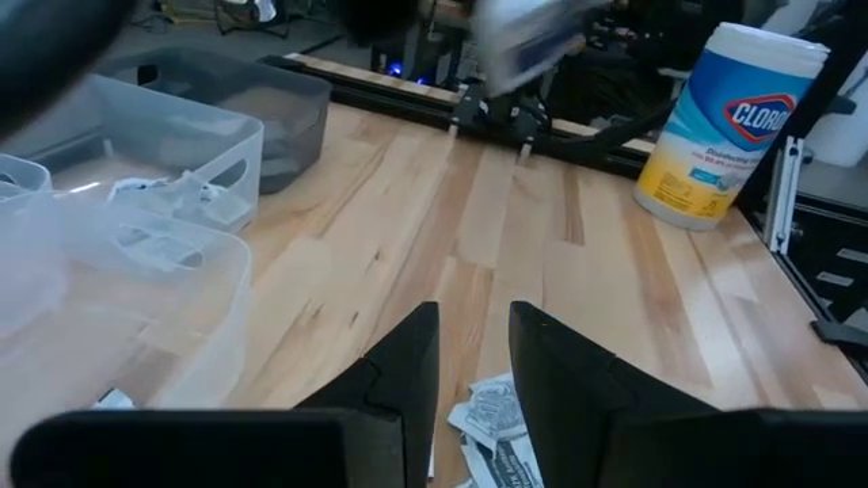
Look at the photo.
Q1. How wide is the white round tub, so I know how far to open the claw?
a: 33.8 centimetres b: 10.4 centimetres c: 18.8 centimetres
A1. b

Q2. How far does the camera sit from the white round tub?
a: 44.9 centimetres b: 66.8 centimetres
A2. a

